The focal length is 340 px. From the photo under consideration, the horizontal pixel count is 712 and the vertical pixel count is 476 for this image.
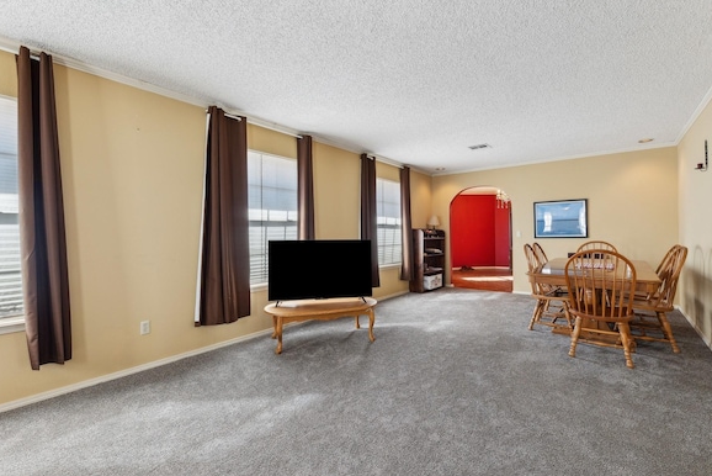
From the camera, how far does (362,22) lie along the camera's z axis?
220cm

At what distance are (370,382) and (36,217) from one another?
2.68 metres

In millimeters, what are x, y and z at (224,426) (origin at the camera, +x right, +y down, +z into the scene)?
(-805, 1161, 2144)

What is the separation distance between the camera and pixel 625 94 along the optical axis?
3249 millimetres

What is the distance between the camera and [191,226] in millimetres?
3457

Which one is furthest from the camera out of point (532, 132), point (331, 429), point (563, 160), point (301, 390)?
point (563, 160)

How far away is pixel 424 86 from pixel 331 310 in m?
2.34

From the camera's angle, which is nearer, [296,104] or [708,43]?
[708,43]

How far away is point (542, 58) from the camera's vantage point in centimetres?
259

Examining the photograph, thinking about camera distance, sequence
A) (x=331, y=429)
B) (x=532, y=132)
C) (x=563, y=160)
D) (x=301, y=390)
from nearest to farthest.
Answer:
(x=331, y=429) → (x=301, y=390) → (x=532, y=132) → (x=563, y=160)

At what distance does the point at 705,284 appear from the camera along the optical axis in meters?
3.36

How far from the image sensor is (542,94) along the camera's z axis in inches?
128

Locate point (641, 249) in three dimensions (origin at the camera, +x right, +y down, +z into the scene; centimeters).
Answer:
(454, 19, 528)

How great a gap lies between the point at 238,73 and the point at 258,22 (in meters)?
0.79

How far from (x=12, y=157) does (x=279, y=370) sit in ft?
8.19

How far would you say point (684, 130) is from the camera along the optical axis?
171 inches

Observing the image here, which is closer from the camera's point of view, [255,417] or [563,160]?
[255,417]

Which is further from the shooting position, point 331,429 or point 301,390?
point 301,390

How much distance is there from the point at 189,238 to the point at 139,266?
497 mm

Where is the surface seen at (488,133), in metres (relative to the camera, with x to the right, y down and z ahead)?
(1.79, -1.40, 4.56)

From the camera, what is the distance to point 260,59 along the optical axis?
2700 millimetres

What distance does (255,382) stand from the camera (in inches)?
108

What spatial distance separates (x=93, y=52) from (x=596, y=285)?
4452 millimetres
